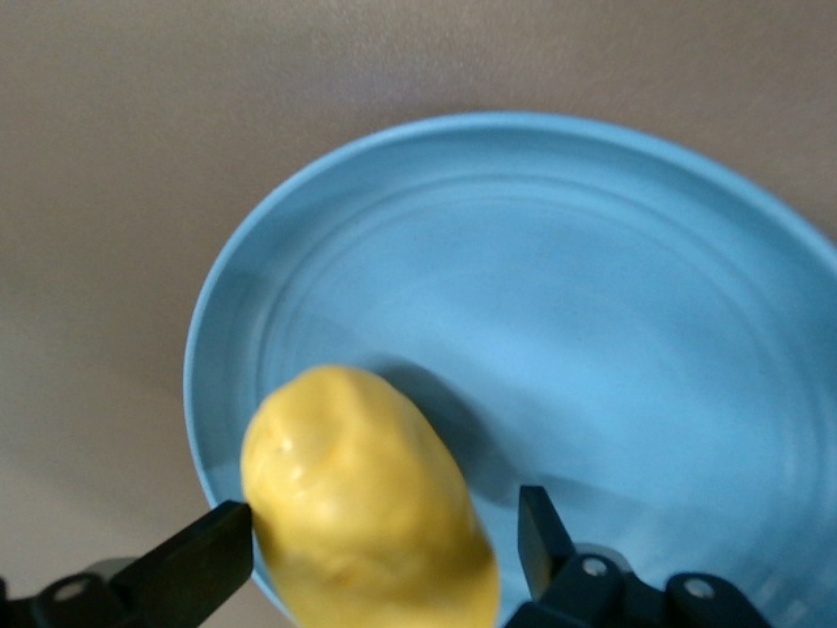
- the light-blue plate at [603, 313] less than 200 millimeters from the end effector fingertips
Return a boolean.
- True
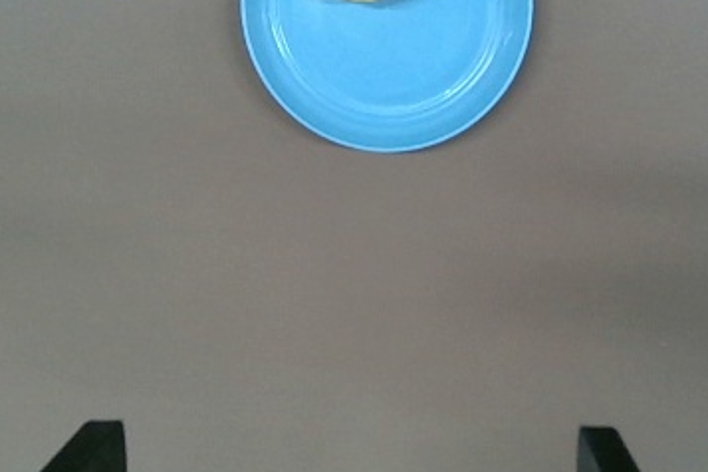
- the light-blue plate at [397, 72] less than 800 millimeters from the end effector fingertips
Return a boolean.
- True
